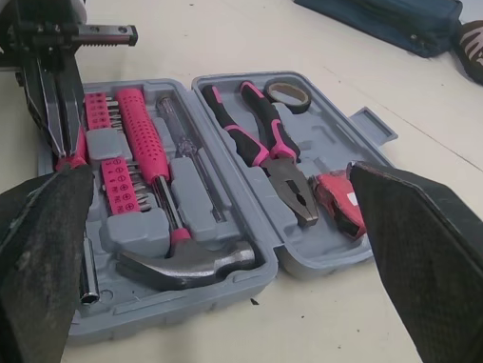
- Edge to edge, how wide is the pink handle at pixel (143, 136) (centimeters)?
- around 2.1 cm
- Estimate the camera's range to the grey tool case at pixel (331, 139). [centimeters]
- around 30.1 cm
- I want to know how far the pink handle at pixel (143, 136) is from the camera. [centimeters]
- around 25.8 cm
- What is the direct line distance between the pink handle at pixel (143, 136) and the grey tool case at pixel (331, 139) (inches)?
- around 6.0 in
